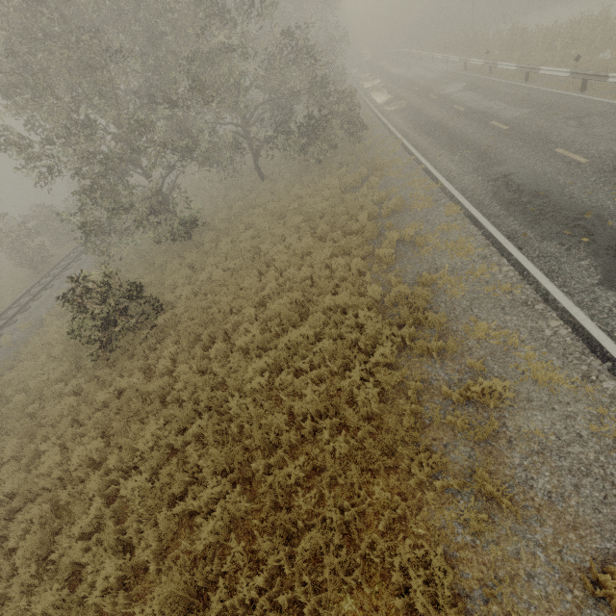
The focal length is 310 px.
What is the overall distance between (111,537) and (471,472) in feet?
22.0

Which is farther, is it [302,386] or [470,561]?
[302,386]

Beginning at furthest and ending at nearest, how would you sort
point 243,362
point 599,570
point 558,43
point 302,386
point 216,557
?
point 558,43
point 243,362
point 302,386
point 216,557
point 599,570

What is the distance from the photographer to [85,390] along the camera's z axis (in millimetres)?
10164

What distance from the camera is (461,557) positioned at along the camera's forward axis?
14.2 ft

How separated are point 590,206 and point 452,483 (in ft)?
27.2

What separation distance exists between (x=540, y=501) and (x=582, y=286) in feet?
15.2

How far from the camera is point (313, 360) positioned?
26.3 feet

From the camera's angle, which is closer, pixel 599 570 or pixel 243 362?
pixel 599 570

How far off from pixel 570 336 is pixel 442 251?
4.13m

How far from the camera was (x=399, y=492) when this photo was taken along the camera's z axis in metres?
5.27

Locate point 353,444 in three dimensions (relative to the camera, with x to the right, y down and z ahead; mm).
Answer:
(894, 2662, 6020)

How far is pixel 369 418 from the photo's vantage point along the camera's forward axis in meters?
6.44

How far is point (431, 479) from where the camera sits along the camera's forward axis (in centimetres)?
500

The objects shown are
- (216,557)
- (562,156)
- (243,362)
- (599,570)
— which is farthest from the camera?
(562,156)

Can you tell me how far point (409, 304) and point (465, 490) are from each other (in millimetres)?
4026

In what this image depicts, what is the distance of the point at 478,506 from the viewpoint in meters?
4.64

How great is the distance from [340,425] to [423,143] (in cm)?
1537

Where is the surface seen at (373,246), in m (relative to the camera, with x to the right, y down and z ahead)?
(2.32, -2.15, 10.84)

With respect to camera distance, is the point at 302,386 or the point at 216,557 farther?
the point at 302,386

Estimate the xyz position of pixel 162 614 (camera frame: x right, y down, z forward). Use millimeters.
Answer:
(-2430, 5109, 5133)

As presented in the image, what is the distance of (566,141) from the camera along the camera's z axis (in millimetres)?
11094

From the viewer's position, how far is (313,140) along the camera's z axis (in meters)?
17.5
